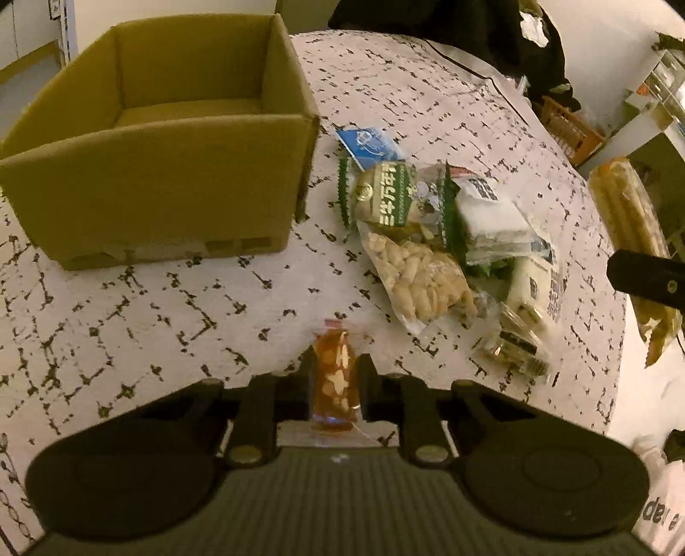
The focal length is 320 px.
Q1. Any idea how far the spot at pixel (472, 263) is from the spot at pixel (81, 235), in centimetres?
A1. 22.7

Q2. Distance from the spot at pixel (96, 167) to the spot at pixel (280, 246), in centimetres?
A2. 11.4

Q3. Which of the two, the spot at pixel (77, 350) or the spot at pixel (455, 137), is further from the camera?
A3. spot at pixel (455, 137)

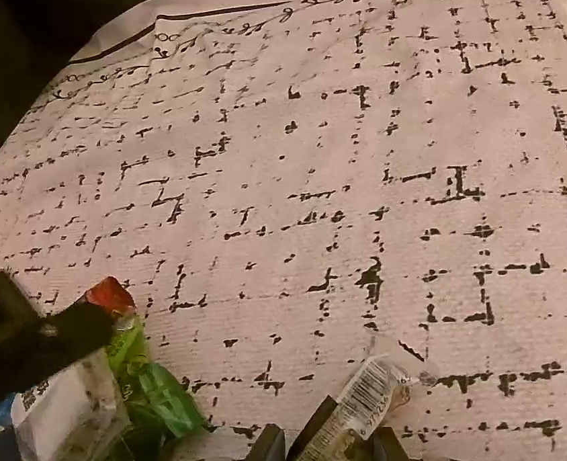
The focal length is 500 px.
Q4. Any idea how far the spot at pixel (158, 204) is from the spot at pixel (343, 91), in centimetres?
A4. 13.1

Q5. Distance from the spot at pixel (115, 294) to the spot at pixel (418, 11), in centimetres?
A5. 26.5

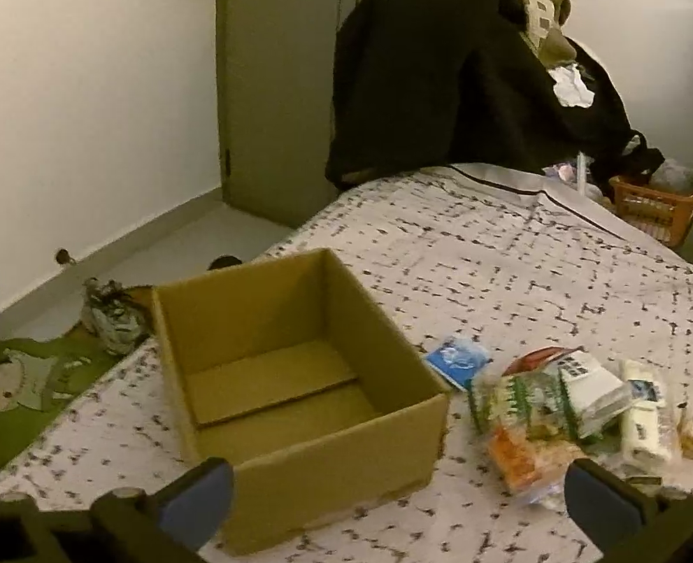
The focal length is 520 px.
Q6. Any idea how far the spot at pixel (282, 499) is from the spot at pixel (273, 551), in centimetres?
A6. 5.8

Q7. Distance from the spot at pixel (52, 101) to the spot at pixel (539, 442), in centimetres?
A7. 131.0

